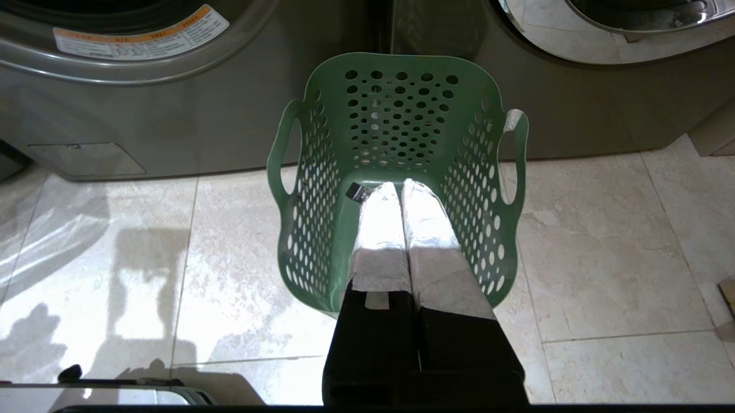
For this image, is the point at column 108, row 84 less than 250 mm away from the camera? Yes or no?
no

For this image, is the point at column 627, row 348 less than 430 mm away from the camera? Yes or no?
no

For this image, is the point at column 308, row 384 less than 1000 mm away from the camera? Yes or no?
yes

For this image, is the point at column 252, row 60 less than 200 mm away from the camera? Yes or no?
no

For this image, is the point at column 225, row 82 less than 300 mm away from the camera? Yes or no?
no

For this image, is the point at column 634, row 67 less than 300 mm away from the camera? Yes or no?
no

